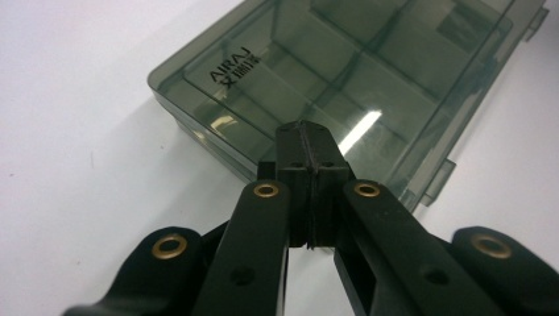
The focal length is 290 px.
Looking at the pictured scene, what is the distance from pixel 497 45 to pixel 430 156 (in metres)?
0.104

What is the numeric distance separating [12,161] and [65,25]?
0.100 meters

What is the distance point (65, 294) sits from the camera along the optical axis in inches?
5.68

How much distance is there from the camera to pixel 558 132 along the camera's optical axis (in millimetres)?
219

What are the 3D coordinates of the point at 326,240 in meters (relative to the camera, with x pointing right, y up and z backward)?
(0.015, -0.026, -0.090)

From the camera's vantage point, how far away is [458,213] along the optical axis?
0.185 m

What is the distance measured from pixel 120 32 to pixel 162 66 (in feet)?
0.288

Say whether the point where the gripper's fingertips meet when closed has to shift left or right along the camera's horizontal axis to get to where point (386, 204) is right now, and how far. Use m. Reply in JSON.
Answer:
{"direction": "right", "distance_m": 0.023}

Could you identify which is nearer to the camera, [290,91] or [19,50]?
[290,91]

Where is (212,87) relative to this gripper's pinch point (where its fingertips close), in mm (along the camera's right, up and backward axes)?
(-39, 31, -38)

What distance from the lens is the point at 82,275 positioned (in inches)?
5.83

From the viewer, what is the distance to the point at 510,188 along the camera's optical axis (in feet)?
0.646

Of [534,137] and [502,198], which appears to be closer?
[502,198]

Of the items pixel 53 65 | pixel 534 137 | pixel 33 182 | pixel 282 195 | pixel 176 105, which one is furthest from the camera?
pixel 534 137

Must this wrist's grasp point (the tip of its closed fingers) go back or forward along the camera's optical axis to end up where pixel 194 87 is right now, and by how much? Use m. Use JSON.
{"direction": "forward", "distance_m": 0.036}

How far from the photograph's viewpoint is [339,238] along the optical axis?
8.6 centimetres

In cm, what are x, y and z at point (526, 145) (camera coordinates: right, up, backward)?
(18.4, 1.0, -21.1)

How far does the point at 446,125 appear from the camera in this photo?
17.1 centimetres

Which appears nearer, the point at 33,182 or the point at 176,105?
the point at 176,105

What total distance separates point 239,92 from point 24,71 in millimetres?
149

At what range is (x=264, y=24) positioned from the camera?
0.175 m

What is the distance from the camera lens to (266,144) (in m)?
0.139

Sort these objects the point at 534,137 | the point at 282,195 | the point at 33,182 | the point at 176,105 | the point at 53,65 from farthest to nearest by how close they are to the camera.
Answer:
the point at 534,137
the point at 53,65
the point at 33,182
the point at 176,105
the point at 282,195

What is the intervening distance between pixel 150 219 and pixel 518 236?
0.757 feet

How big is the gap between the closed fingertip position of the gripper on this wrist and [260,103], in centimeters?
4.8

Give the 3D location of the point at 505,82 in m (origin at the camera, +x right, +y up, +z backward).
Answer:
(0.183, 0.062, -0.230)

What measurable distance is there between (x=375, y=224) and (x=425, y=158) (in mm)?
114
